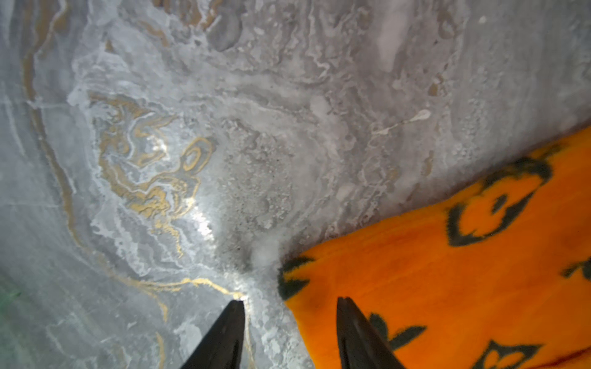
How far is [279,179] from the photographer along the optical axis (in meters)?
0.096

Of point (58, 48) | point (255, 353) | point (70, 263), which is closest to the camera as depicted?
point (58, 48)

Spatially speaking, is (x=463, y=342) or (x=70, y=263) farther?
(x=463, y=342)

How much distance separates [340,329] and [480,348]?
12.2cm

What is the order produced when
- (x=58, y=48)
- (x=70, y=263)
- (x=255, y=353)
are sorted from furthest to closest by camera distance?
(x=255, y=353) → (x=70, y=263) → (x=58, y=48)

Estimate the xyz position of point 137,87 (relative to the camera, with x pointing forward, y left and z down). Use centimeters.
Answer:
(8.0, 6.0, -3.6)

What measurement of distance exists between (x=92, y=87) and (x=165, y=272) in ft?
0.263

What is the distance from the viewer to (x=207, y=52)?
0.263 ft

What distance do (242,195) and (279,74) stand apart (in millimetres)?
52

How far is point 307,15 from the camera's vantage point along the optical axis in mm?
81

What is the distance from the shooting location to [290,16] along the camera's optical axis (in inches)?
3.16

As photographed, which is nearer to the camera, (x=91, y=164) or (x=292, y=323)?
(x=91, y=164)

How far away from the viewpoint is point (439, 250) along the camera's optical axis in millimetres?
113

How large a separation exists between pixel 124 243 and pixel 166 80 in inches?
2.81

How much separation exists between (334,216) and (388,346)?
86 mm

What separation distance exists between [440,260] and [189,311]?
139 mm

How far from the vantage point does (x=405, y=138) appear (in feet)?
0.323

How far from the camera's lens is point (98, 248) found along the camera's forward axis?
0.311 ft

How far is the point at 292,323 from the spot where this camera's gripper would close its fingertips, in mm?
33

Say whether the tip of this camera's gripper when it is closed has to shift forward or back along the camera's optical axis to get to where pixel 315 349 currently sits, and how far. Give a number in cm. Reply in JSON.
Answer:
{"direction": "forward", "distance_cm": 2.2}

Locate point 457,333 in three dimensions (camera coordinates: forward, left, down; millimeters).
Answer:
(130, -104, 87)

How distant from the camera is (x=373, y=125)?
0.095 metres

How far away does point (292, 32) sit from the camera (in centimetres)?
8.2

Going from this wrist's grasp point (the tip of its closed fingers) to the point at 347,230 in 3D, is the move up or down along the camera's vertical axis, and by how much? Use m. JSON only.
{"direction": "up", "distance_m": 0.029}

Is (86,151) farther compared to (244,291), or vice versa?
(244,291)

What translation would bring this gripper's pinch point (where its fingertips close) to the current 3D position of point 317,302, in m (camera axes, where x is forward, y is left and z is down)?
(0.014, -0.013, 0.007)

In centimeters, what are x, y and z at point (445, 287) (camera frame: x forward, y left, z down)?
(12.0, -8.9, 5.6)
